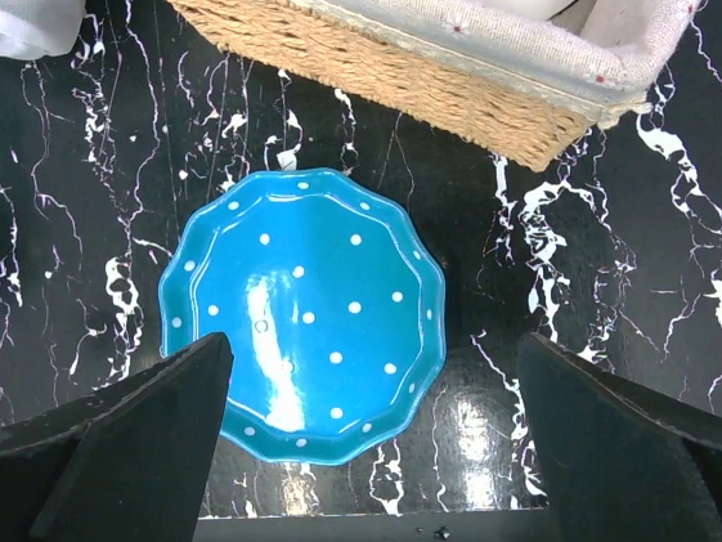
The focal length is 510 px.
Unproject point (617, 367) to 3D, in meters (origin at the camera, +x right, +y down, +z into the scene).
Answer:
(0.166, 0.063, 0.319)

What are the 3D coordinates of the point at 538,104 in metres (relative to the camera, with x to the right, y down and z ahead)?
(0.077, -0.072, 0.216)

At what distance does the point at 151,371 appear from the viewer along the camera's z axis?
4.45 inches

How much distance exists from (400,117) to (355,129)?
0.03 m

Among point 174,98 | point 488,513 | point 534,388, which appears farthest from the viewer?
point 174,98

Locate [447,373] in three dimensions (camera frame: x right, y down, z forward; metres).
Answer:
(0.059, 0.070, 0.339)

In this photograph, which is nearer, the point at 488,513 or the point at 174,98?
the point at 488,513

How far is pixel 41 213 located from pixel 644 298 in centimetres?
43.9

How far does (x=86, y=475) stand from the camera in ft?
0.25

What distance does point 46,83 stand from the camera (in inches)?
15.36

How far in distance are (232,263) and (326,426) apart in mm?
130

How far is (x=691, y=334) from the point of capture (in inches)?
12.20

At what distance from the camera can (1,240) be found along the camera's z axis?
0.40 metres

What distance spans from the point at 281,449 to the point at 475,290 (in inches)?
6.70

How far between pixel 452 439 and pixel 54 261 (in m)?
0.33

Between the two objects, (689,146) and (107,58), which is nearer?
(689,146)

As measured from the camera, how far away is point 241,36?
1.027 feet

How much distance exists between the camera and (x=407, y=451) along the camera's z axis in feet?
1.14

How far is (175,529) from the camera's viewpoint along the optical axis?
0.358 feet

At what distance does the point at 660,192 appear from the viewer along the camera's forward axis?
31.1 centimetres

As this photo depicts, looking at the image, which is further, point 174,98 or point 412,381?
point 174,98

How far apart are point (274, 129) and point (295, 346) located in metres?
0.15

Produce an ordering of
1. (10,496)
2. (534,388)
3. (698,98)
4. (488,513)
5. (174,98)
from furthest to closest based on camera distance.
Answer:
1. (174,98)
2. (488,513)
3. (698,98)
4. (534,388)
5. (10,496)
